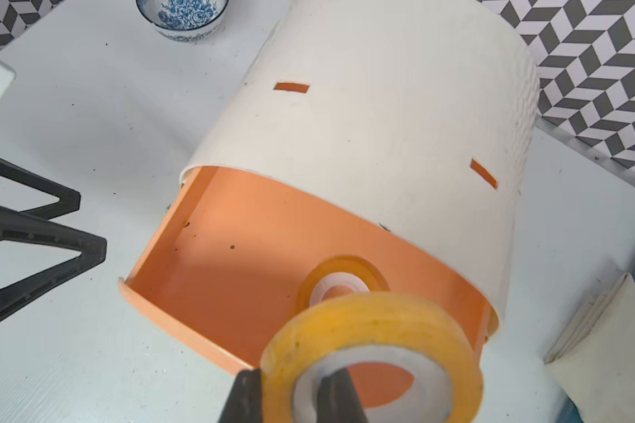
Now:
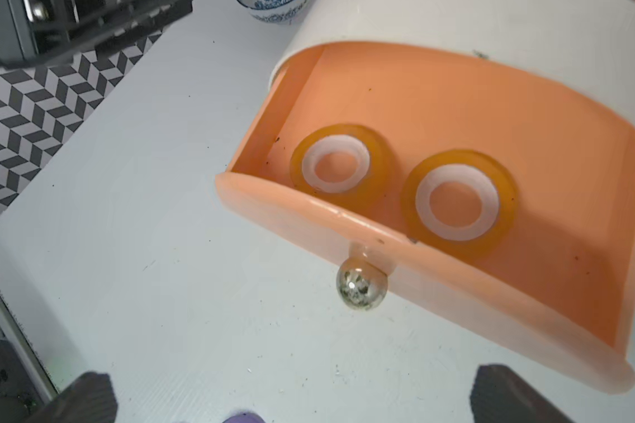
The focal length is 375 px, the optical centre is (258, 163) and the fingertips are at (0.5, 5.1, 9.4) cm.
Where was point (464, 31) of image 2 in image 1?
[373, 200]
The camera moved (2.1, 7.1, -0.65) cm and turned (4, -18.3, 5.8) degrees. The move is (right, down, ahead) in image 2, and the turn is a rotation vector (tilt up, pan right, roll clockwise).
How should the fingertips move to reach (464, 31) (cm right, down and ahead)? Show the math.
Match in image 1: (373, 200)
Lens distortion: small
Corrected for the turn = (373, 200) rotated by (-4, 18.3, -5.8) degrees = (531, 215)
Parallax in y = 215 - 31 = 184 px
Pixels from centre = 215 - 163 = 52 px
Depth = (focal length × move down - pixels from centre × move ahead) / parallax = (375 × 7.1 - 52 × (-0.65)) / 184 = (2662.5 - (-33.8)) / 184 = 2696.3 / 184 = 14.7 cm
Right of the camera ≈ 8.1 cm
Down from the camera ≈ -4.8 cm
From the fingertips = (right, down, depth) - fingertips = (8.1, -4.8, 14.7) - (0.5, 5.1, 9.4) = (7.6, -9.9, 5.3) cm
Would the fingertips close on that exact spot? no
